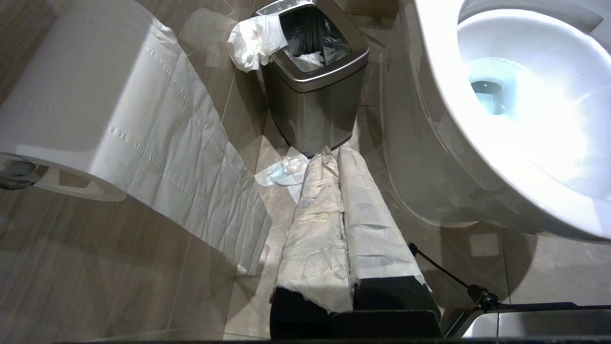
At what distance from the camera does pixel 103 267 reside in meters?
0.29

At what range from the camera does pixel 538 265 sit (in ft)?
2.32

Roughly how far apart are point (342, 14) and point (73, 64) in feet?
1.91

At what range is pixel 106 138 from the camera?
0.15 m

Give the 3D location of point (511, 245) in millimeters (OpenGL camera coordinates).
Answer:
(469, -162, -727)

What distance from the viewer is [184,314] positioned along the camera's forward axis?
0.48 m

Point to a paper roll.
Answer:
(71, 95)

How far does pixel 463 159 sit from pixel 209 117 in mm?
297

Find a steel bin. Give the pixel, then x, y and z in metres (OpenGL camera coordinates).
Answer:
[315,91], at (0.011, 0.160, -0.588)

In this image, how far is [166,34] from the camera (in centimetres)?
18.9

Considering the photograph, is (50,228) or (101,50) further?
(50,228)

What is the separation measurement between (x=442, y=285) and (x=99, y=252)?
660 millimetres

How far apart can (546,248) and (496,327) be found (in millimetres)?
411

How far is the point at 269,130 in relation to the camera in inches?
34.55

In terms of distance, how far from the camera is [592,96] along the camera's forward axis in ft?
1.68

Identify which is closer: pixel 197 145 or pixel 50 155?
pixel 50 155

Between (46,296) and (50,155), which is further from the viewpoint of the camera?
(46,296)

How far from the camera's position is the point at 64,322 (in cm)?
25.5

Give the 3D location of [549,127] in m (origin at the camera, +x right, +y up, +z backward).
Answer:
(0.417, 0.085, -0.544)
